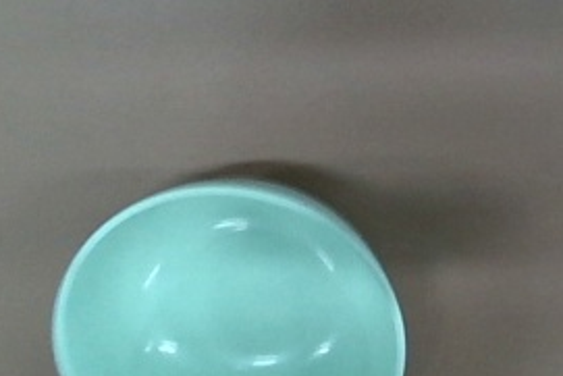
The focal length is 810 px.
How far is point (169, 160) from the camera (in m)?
0.340
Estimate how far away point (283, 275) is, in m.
0.349
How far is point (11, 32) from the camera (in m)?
0.321
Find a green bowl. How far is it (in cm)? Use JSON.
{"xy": [231, 325], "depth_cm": 35.8}
